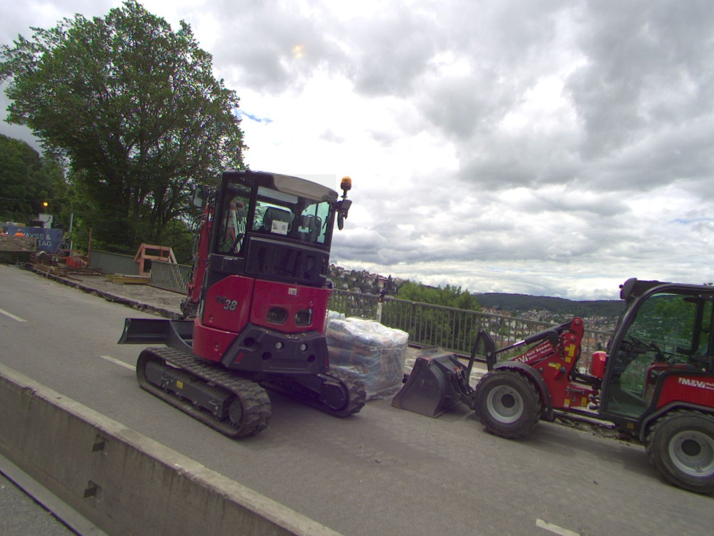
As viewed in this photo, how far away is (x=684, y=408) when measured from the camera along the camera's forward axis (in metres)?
4.48

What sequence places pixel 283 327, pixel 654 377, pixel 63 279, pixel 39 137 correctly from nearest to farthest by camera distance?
pixel 283 327, pixel 654 377, pixel 63 279, pixel 39 137

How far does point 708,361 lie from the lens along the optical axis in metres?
4.39

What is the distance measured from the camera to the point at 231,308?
4.40 meters

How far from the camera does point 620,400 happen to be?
4.93 meters

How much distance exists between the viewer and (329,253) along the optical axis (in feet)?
15.5

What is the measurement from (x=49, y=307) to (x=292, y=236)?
28.6 ft

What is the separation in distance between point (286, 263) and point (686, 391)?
4341 mm

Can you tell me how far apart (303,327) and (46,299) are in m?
10.2

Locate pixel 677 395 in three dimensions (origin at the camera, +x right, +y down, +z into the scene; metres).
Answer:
(3.34, 1.28, 4.55)

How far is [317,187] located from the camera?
459cm

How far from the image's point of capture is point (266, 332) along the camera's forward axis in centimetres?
433

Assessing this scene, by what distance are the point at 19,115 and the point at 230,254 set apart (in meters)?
22.9

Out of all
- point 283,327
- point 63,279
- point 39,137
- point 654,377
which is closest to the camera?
point 283,327

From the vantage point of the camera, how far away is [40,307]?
33.3 ft

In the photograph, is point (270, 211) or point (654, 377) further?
point (654, 377)

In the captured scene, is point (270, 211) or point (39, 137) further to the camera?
point (39, 137)

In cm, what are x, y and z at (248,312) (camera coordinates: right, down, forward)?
(-109, 43, 440)

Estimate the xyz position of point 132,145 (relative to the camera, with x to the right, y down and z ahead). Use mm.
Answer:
(-13455, -7007, 26604)

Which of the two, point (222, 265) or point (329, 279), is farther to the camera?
point (329, 279)

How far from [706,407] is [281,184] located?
189 inches

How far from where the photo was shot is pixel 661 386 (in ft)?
15.0

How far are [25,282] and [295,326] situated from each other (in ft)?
50.4
